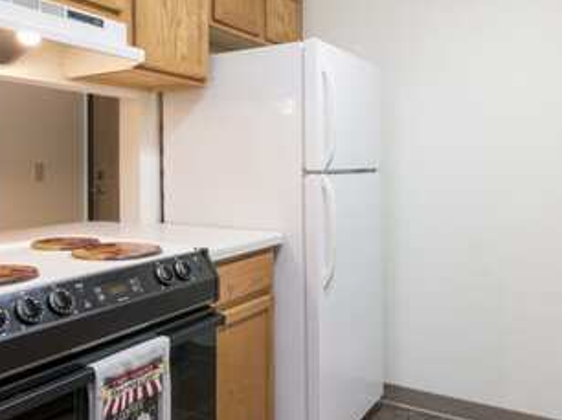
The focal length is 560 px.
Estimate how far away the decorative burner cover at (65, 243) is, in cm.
173.2
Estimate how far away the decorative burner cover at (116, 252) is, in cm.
153.7
